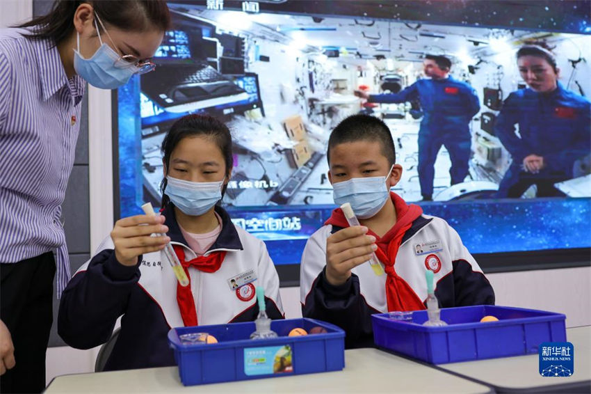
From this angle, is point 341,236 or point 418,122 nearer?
point 341,236

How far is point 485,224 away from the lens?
299 cm

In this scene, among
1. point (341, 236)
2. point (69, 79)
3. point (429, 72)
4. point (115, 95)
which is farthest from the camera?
point (429, 72)

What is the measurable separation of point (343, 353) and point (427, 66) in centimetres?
231

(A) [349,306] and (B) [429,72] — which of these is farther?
(B) [429,72]

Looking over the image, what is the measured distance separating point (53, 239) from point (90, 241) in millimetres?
1161

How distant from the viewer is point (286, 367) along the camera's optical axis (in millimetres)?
917

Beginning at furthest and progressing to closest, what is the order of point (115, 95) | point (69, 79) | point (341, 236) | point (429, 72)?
1. point (429, 72)
2. point (115, 95)
3. point (69, 79)
4. point (341, 236)

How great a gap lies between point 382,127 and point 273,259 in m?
1.19

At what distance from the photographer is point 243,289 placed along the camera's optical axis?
1386mm

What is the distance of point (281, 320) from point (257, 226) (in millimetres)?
1610

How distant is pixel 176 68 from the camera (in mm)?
2566

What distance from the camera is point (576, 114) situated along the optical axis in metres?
3.17

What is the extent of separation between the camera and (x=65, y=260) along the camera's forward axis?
1.44 meters

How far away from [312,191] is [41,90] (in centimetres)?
165

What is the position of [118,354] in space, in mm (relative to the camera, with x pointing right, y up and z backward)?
(-443, -394, -1320)

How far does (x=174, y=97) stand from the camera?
257 cm

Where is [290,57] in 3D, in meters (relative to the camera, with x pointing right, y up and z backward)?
(-0.03, 0.72, -2.73)

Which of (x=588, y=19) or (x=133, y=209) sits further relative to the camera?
(x=588, y=19)

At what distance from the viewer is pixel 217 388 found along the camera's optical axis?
863 millimetres

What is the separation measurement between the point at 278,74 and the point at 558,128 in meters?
1.72

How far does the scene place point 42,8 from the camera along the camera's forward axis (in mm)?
2381

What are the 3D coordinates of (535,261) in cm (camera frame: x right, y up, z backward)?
(138, -37, -304)
